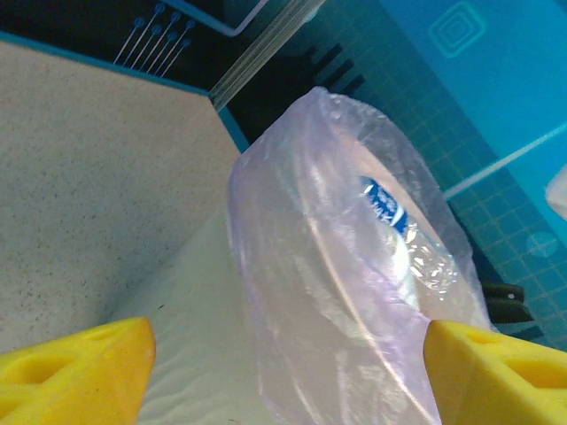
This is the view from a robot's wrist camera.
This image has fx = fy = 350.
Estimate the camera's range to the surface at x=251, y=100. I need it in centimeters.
84.1 cm.
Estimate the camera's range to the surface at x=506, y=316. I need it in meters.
0.472 m.
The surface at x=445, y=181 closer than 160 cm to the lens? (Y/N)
Y.
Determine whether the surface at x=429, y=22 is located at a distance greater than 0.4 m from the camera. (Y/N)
Y.
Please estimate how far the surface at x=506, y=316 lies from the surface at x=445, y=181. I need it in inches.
10.6 in.
